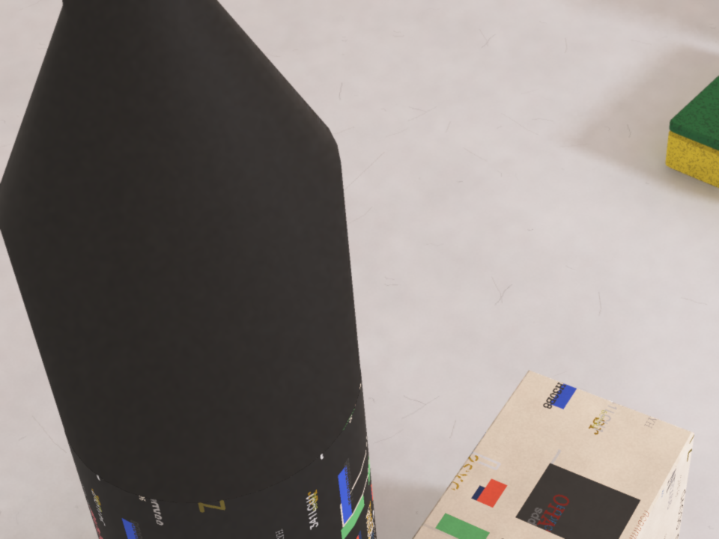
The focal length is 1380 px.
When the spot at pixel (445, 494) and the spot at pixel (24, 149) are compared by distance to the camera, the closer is the spot at pixel (24, 149).
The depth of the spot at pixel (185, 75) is 0.31 metres.
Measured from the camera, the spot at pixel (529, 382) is 0.50 metres away.
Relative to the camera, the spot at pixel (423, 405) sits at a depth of 0.60 metres.
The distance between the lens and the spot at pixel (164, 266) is 0.32 metres.
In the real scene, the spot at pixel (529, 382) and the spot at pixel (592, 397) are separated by 0.02 metres, point to point.
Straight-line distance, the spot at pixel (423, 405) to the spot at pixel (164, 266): 0.30 metres.
